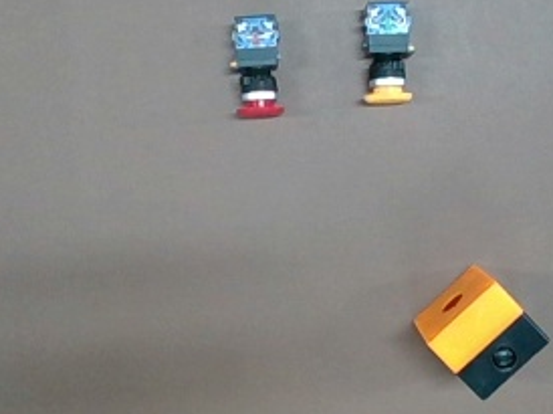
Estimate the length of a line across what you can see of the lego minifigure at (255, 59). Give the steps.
Real size ≈ 8.0 cm
Endpoints: (253, 14), (258, 117)
Apparent size = √((258 - 253)² + (117 - 14)²) = 103 px
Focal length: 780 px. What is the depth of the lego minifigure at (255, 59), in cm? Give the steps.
Depth = focal length · real size / apparent size = 780 · 8.0 / 103 = 60.6 cm
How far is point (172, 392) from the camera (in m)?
0.68
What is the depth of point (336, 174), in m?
0.65
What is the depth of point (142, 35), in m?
0.64
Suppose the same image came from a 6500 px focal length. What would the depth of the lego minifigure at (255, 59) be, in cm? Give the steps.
Depth = focal length · real size / apparent size = 6500 · 8.0 / 103 = 504.9 cm
